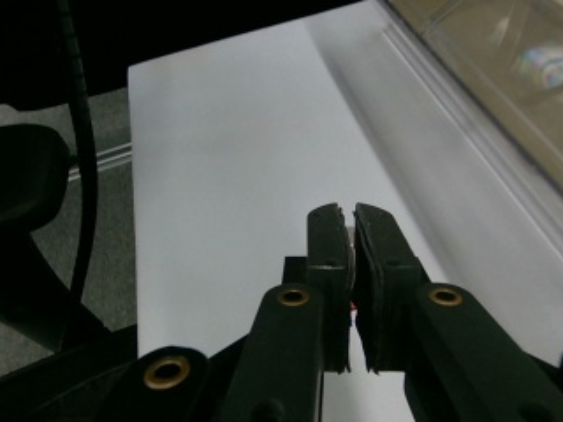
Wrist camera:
What's the as-the-crow-flies distance from the spot at pixel 220,97 to the spot at pixel 481,250, in mm? About 213 mm.
Report the depth value at the spot at pixel 139,196. (Unit: mm) About 256 mm.
In this picture, how far from the camera is the spot at pixel 48,123, in mm? About 1381 mm.
farther from camera: the spot at pixel 370,130 or the spot at pixel 160,340? The spot at pixel 370,130.
Quick one: depth of the spot at pixel 220,97, in mm? About 297 mm.
Give me the depth of the spot at pixel 292,248. (Unit: mm) About 209 mm.
i need the depth for the spot at pixel 481,250
(Unit: mm) About 185 mm.
